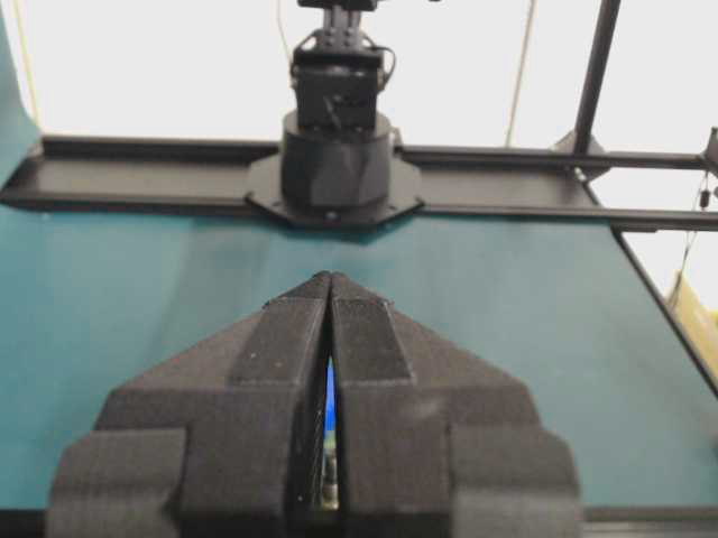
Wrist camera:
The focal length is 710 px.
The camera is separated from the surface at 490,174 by 38.7 inches.
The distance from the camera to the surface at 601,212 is 33.5 inches.
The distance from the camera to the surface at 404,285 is 28.5 inches.
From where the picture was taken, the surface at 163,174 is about 37.9 inches away.
